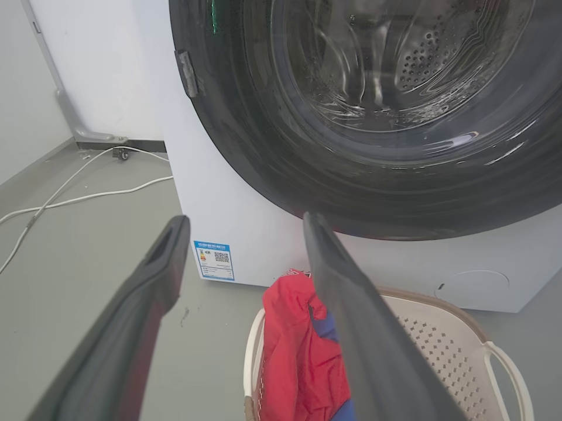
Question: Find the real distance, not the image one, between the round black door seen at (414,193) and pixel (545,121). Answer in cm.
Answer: 14.8 cm.

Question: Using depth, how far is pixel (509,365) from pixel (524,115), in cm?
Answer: 28.7 cm.

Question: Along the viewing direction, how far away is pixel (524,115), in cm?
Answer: 32.9 cm.

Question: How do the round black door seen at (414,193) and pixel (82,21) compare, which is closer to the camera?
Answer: The round black door seen at (414,193).

